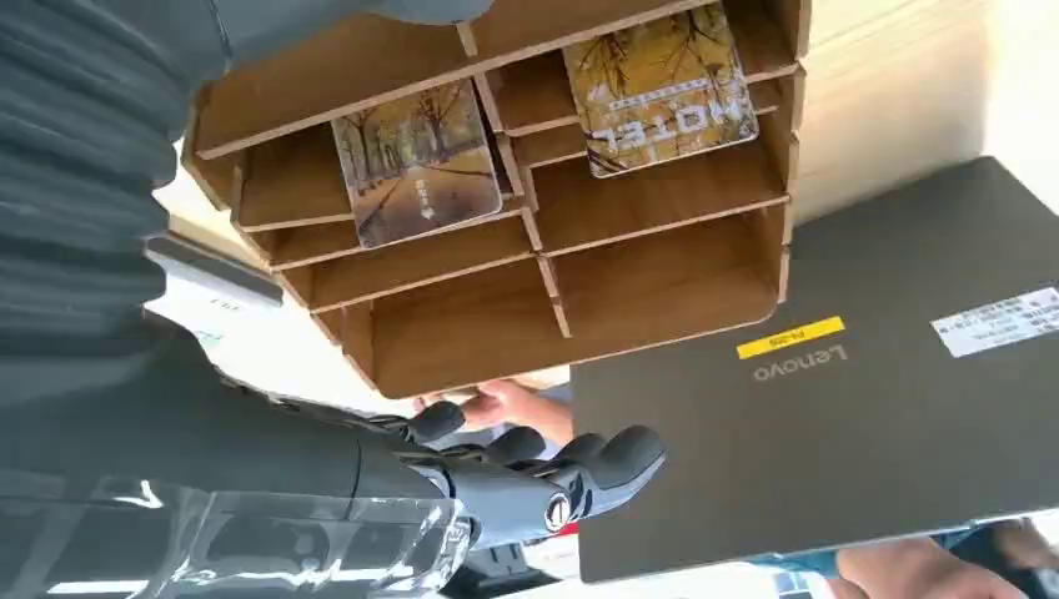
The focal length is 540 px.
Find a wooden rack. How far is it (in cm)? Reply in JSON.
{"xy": [627, 262], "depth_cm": 27.5}
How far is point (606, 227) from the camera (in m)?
0.226
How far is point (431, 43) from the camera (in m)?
0.181
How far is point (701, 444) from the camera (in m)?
0.390
